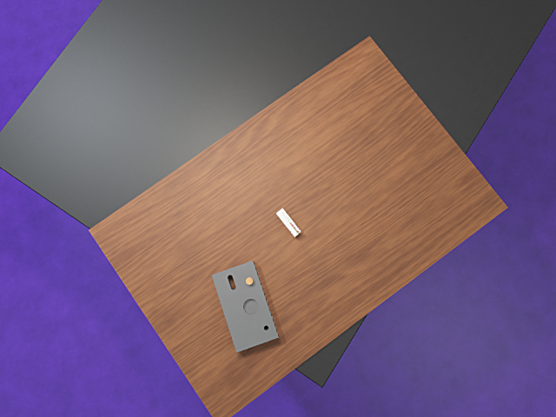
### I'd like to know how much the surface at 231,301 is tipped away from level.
Roughly 0°.

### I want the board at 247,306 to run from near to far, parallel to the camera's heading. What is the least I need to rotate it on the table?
Roughly 19°.

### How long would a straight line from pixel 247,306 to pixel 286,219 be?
Roughly 17 cm.

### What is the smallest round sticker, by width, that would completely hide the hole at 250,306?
Roughly 3 cm.

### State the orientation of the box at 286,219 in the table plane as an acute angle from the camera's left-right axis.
Roughly 52°.

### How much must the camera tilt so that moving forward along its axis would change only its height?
Roughly 8°.

